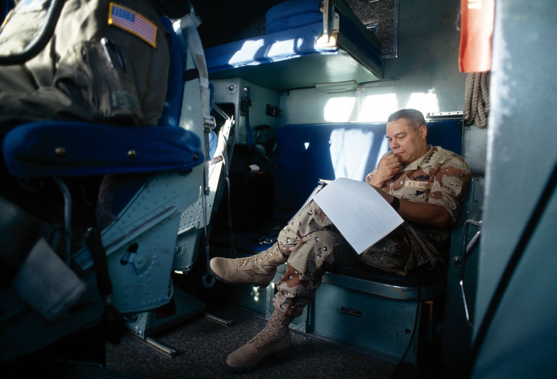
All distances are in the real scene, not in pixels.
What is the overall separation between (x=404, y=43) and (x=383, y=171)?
1.37 metres

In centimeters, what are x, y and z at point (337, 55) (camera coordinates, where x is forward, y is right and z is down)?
(212, 40, -90)

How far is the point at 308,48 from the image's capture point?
6.78 ft

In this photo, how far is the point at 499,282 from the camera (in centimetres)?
46

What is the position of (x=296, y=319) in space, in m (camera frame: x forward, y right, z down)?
(1.81, 0.10, 0.74)

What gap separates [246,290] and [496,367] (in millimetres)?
1656

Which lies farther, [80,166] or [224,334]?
[224,334]

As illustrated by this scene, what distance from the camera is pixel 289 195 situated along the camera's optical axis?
2637mm

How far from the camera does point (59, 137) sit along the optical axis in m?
0.71

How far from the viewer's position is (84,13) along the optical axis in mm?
821

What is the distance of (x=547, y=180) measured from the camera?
1.40 ft

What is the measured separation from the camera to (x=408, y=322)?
1.47 meters

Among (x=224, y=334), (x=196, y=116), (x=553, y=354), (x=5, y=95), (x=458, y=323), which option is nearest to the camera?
(x=553, y=354)

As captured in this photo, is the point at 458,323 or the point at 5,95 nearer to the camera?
the point at 5,95

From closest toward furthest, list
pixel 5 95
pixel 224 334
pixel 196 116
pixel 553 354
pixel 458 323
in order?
pixel 553 354
pixel 5 95
pixel 196 116
pixel 458 323
pixel 224 334

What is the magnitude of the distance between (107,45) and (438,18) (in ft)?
8.53

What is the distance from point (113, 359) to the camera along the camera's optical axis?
1.50m

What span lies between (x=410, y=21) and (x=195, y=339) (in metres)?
2.80

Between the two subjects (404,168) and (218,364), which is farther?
(404,168)

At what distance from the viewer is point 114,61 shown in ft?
2.62

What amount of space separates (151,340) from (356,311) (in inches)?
41.9

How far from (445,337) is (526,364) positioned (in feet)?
3.25

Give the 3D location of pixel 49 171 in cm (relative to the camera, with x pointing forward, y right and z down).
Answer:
(71, -52, -4)
